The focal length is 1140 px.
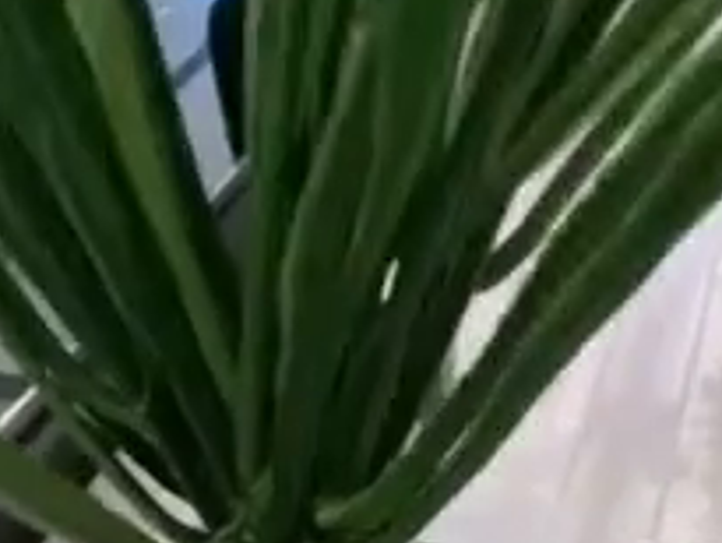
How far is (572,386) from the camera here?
303 millimetres

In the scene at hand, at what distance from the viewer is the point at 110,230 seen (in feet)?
0.294

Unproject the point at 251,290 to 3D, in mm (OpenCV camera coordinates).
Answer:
(-9, 2, 93)

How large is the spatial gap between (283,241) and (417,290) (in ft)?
0.038

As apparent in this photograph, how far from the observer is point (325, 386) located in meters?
0.096

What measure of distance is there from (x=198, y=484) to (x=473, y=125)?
40mm

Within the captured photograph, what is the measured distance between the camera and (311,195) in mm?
88

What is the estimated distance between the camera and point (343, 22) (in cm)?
8.5

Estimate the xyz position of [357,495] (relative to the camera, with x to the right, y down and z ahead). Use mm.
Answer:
(0, 20, 102)

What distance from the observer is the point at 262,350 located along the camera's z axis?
0.094 meters

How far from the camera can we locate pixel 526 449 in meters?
0.284

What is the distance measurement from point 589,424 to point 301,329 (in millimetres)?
208

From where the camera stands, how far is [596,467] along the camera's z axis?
10.81 inches

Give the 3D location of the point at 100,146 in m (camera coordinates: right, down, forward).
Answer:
(-0.020, -0.009, 0.087)

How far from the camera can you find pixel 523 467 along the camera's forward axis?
0.279m
